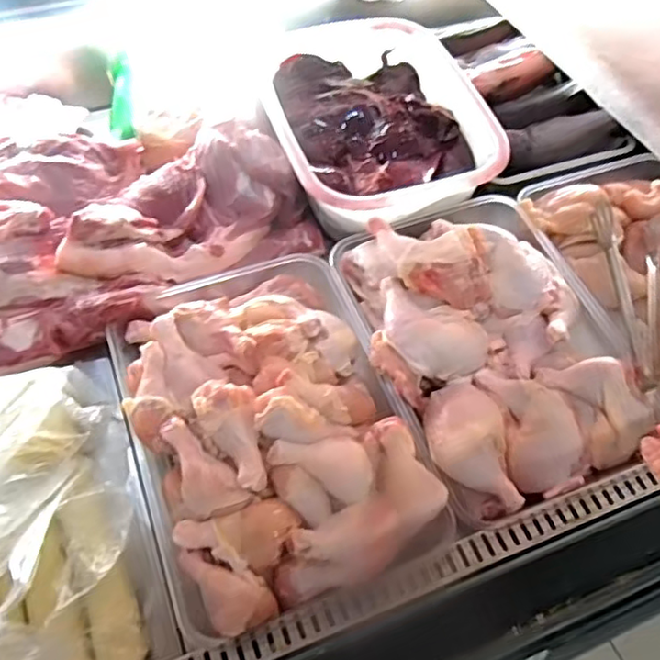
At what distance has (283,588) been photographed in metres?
0.621

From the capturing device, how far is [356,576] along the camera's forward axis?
2.104ft

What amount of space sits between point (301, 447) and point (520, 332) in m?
0.325

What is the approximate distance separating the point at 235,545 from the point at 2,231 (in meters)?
0.510

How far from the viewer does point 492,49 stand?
3.678 ft

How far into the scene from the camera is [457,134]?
3.141ft

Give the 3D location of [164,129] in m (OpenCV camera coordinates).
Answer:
(-0.258, -0.312, 0.958)

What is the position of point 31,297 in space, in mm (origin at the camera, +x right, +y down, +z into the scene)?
(-390, -42, 804)

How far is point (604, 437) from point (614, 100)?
0.412 metres

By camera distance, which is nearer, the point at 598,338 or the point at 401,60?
the point at 598,338

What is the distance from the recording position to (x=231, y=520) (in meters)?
0.624

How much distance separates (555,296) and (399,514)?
1.145ft

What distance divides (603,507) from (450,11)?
779mm

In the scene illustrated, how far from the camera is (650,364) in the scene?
752 mm

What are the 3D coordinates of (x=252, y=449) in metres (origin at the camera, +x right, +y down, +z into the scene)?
(-0.081, 0.126, 0.656)

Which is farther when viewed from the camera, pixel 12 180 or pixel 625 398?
pixel 12 180

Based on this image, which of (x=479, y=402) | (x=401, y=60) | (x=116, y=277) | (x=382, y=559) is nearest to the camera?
(x=382, y=559)

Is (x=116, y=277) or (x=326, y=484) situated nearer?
(x=326, y=484)

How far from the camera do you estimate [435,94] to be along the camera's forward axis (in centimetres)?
101.8

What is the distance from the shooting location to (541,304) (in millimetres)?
785

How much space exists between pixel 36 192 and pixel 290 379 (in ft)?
1.541

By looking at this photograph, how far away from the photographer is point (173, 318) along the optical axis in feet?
2.367

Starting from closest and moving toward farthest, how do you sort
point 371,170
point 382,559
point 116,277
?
point 382,559 < point 116,277 < point 371,170
